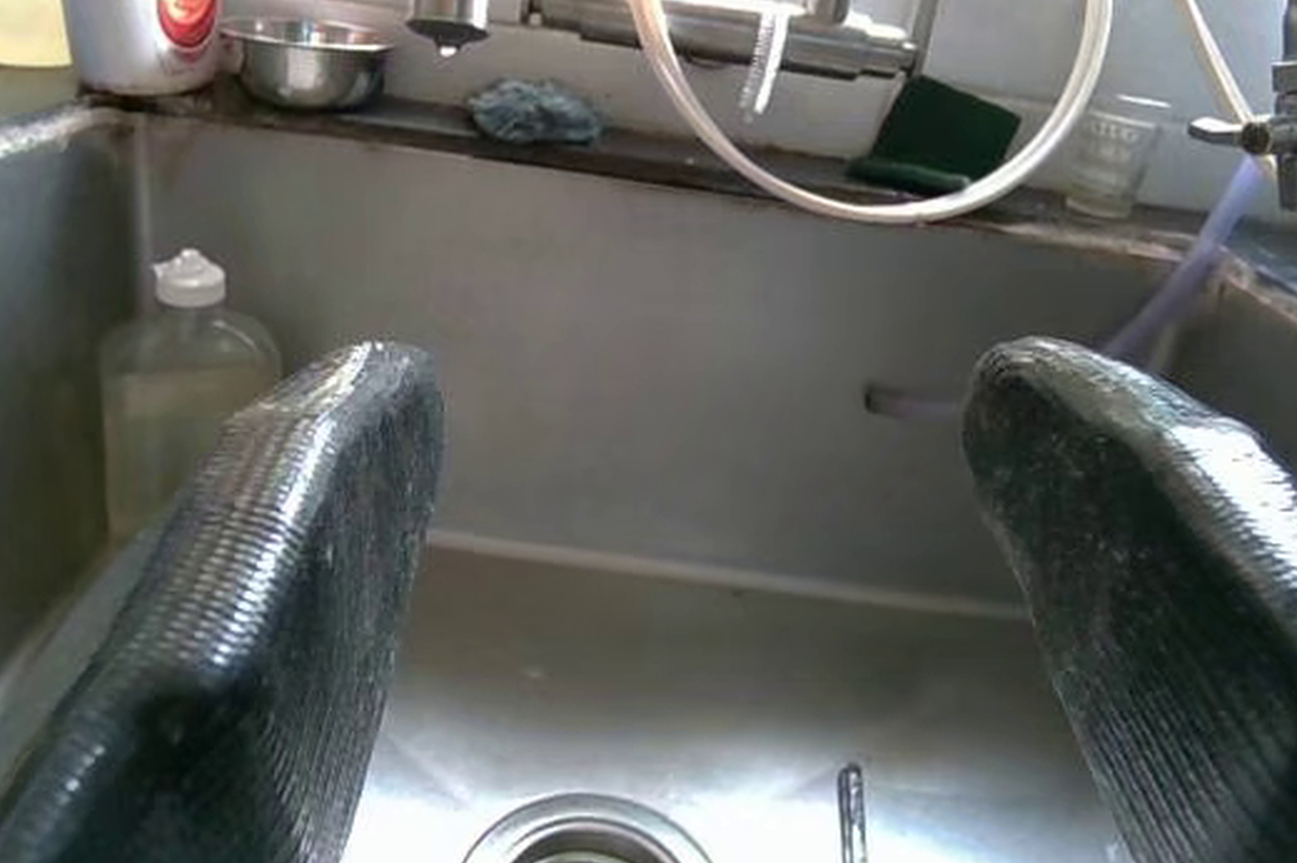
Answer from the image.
the utensil at pixel [293, 61] measured width (mm): 69
the utensil at pixel [293, 61] distance from lens (mm): 470
